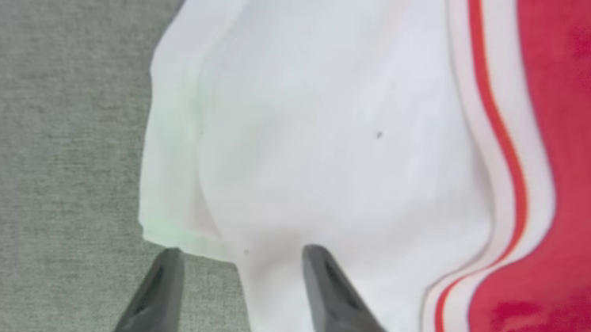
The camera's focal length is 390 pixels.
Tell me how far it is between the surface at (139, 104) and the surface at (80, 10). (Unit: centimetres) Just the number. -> 2.9
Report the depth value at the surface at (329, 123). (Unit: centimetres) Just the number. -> 11.5
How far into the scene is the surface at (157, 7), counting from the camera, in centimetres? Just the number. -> 10.4
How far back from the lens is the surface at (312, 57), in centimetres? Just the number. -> 11.0
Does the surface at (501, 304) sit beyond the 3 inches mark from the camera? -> Yes
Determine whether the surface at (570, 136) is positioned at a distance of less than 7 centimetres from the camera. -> No
